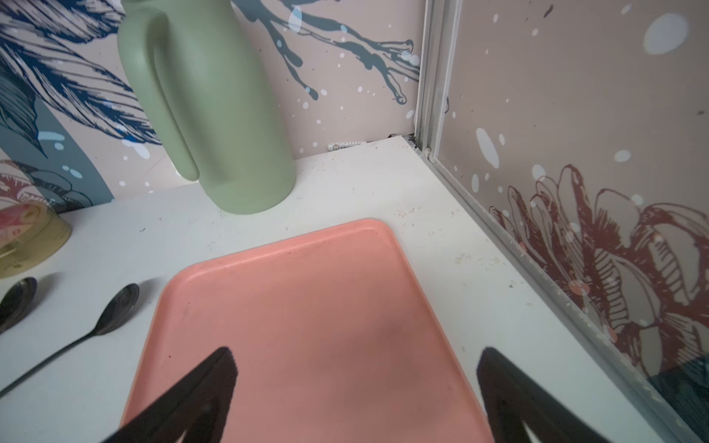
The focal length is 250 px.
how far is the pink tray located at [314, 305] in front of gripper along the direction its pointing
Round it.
Around 14 centimeters to go.
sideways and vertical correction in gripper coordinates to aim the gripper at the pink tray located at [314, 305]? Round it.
In the gripper frame, pointing the fingers straight at the pink tray located at [314, 305] calls for a shift of 5 centimeters to the left and 11 centimeters down.
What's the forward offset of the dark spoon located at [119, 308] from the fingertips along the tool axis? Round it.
Close to 13 centimeters.
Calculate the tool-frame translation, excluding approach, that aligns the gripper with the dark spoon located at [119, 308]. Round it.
You'd move 26 centimeters to the left and 11 centimeters down.
